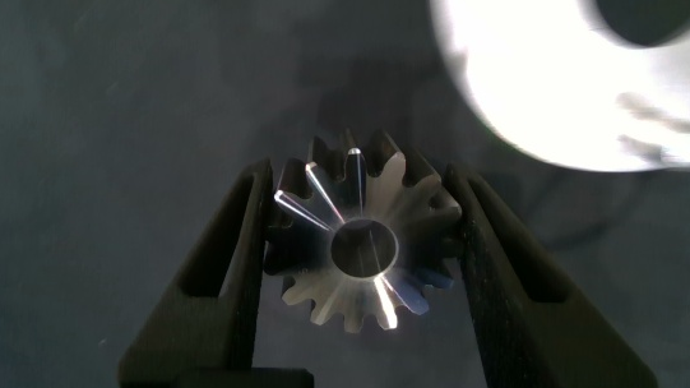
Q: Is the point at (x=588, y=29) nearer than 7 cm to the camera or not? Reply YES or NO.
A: NO
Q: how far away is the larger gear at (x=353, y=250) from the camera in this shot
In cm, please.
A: 10.4
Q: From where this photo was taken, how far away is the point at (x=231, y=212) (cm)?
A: 9.7
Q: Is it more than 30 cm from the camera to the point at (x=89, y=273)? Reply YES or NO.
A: NO
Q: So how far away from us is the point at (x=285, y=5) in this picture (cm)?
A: 14.8
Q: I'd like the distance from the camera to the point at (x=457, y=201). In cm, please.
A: 10.9
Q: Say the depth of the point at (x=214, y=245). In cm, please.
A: 8.8
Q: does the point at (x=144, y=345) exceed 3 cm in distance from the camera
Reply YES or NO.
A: YES
